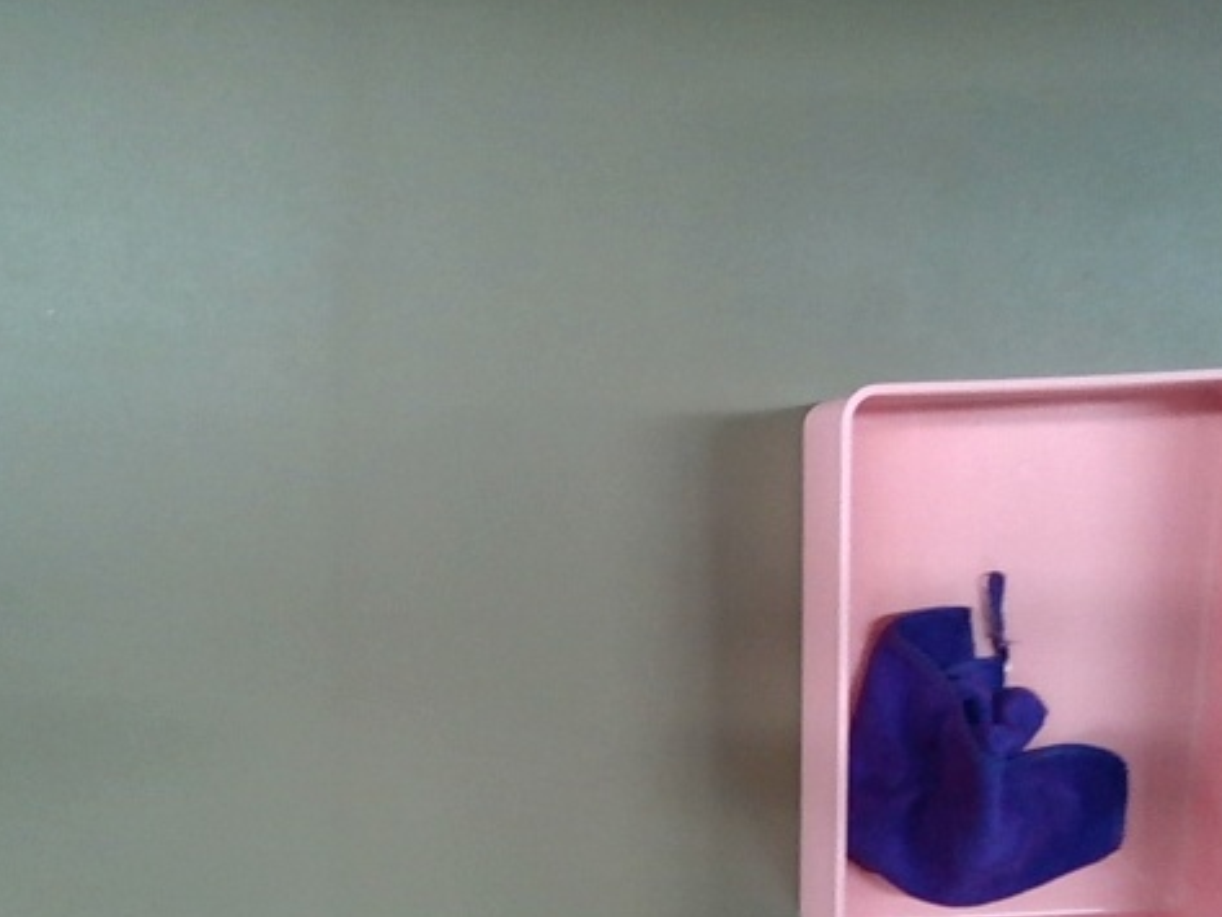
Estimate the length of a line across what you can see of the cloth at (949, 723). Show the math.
Physical span: about 16.9 cm
Edge pixels: (902, 616), (1022, 890)
Apparent span = sqrt((1022 - 902)^2 + (890 - 616)^2) = 299 px
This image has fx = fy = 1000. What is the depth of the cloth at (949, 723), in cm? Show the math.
Depth = focal length * physical span / apparent span = 1000 * 16.9 / 299 = 56.5 cm
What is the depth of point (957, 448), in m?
0.530
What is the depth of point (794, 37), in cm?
49.2
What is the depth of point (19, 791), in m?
0.576
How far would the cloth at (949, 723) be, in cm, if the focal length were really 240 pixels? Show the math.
Depth = focal length * physical span / apparent span = 240 * 16.9 / 299 = 13.6 cm
